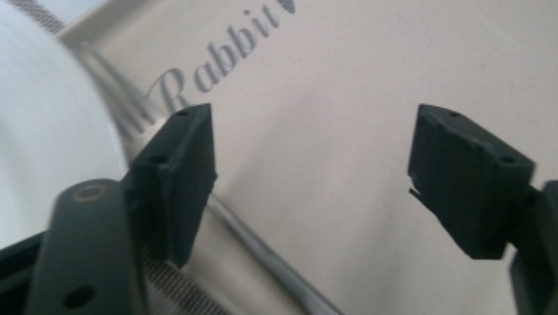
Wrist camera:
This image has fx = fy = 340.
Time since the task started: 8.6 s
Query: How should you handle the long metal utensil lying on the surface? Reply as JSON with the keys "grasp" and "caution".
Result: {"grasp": "close your jaws gently across the slim handle", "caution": "avoid knocking the round white item beside it"}
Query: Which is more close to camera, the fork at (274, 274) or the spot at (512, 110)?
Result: Of the fork at (274, 274) and the spot at (512, 110), the camera is closer to the fork at (274, 274).
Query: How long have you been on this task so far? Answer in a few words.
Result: 8.6 seconds
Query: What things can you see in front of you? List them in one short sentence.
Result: I can see a fork, part of a round white item, a pale surface with printed lettering, and my dark gripper jaws.
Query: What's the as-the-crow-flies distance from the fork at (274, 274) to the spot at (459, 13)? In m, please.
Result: As the crow flies, the fork at (274, 274) to the spot at (459, 13) is 0.169 metres.
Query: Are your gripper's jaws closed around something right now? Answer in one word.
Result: No
